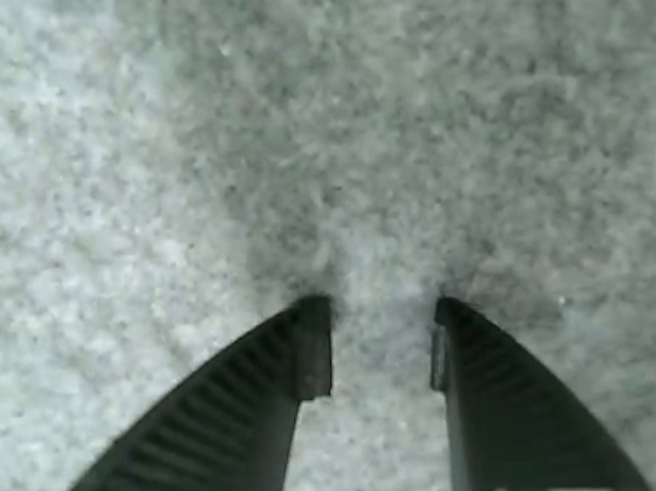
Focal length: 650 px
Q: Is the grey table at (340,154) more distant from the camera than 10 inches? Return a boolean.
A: False
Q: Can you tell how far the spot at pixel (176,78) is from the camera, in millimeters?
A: 98 millimeters
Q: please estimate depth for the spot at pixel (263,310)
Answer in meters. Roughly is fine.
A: 0.12 meters
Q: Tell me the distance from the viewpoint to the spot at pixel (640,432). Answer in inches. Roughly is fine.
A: 6 inches
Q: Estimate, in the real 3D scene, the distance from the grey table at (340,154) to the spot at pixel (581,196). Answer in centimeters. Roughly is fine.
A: 4 centimeters
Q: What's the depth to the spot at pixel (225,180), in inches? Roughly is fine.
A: 4 inches
